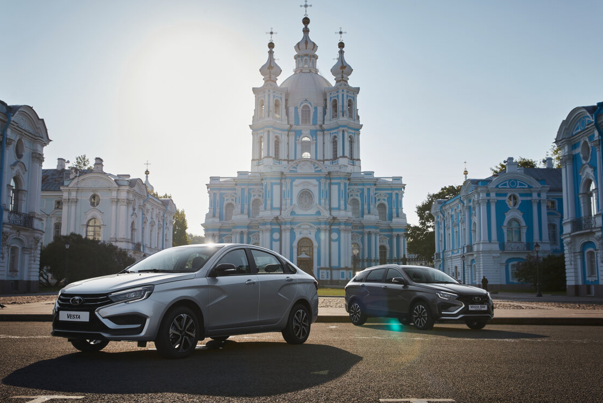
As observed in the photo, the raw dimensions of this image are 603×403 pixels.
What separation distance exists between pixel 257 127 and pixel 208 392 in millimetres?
65844

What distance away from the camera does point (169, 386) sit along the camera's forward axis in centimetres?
587

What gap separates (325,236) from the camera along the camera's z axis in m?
61.5

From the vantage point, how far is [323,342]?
10.2 meters

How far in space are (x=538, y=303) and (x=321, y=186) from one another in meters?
38.8

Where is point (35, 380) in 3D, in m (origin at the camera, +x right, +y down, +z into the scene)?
(-2.68, 1.80, 6.09)

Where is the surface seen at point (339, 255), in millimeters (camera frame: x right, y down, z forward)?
(3897, 5498, 61537)

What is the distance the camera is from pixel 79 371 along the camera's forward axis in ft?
22.1

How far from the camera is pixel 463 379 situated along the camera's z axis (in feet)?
21.2

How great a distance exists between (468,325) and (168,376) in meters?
8.85

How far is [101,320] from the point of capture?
739 cm

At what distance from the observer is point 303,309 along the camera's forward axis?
10.1 meters

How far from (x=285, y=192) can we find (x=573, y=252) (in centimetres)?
3342

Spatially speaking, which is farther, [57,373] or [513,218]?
[513,218]

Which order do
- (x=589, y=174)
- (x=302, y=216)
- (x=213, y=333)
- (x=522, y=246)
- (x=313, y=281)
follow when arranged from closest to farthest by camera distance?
1. (x=213, y=333)
2. (x=313, y=281)
3. (x=589, y=174)
4. (x=522, y=246)
5. (x=302, y=216)

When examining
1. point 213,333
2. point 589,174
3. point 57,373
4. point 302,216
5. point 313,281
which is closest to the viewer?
point 57,373

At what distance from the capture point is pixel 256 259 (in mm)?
9504

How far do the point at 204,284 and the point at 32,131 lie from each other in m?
32.6

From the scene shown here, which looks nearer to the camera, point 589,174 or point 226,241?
point 589,174

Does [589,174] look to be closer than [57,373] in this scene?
No

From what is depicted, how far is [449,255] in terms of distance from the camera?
6069 centimetres

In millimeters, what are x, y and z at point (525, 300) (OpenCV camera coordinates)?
(10970, 4830, 29414)

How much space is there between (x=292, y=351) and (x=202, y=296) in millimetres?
1613
